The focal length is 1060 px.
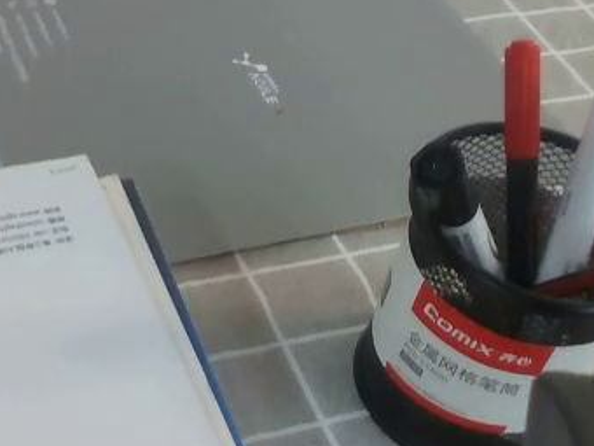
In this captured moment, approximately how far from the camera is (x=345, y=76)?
0.563 meters

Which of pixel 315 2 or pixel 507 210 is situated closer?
pixel 507 210

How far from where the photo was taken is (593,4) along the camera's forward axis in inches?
26.02

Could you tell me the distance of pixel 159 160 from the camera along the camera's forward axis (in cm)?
49.0

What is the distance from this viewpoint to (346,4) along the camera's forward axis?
2.004ft

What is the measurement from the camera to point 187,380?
13.58 inches

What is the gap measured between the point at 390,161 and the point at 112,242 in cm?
18.3

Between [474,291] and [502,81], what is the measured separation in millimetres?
263

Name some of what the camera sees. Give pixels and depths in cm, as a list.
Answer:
- holder [481, 355]: 35.7 cm

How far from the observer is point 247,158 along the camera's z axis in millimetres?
502

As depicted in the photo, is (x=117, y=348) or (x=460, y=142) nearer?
(x=117, y=348)

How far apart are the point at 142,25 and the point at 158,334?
254 mm

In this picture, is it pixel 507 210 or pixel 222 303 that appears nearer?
pixel 507 210

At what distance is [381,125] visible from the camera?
538 mm

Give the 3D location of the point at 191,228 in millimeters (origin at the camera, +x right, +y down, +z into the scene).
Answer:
(-46, 2, 462)

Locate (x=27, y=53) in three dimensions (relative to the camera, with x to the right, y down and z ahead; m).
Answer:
(-0.136, -0.086, 0.527)

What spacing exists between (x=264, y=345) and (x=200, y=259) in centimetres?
5.2

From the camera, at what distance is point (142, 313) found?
359 mm
